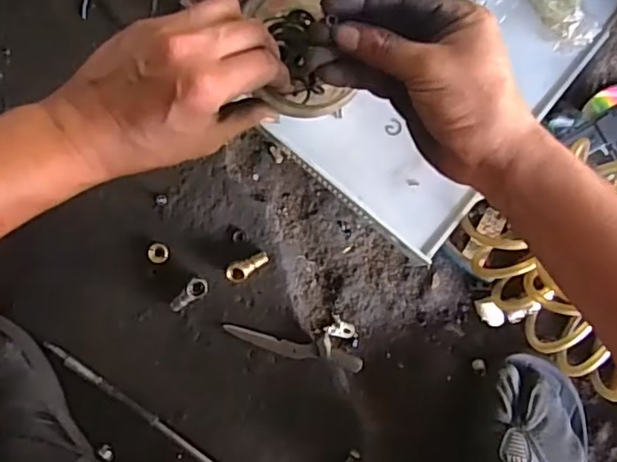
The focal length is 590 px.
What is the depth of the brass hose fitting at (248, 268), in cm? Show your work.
Endpoints: (225, 276), (268, 259)
Actual span ~ 4.5 cm
Span in the image = sqrt((268 - 225)**2 + (276 - 259)**2) = 46 px
Distance from the camera = focal length * actual span / span in the image = 590 * 4.5 / 46 = 57.7 cm
